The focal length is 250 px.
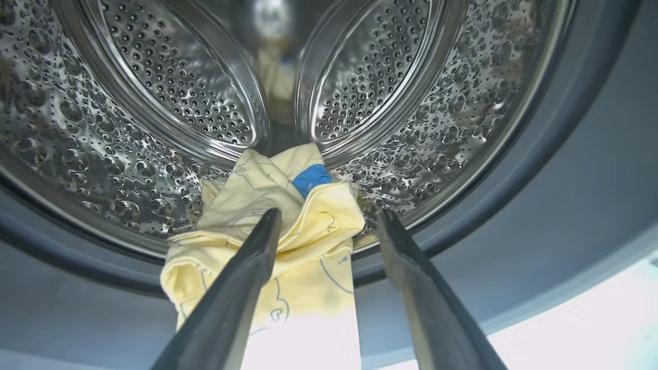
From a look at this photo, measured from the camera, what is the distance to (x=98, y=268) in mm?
174

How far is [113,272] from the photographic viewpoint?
181 millimetres

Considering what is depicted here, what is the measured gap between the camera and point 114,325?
6.26 inches

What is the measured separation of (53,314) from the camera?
137 mm

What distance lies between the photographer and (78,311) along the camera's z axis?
148mm

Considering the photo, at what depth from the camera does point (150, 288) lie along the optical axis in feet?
0.637

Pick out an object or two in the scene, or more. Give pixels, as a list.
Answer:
- drum (169, 92)
- clothes (267, 180)
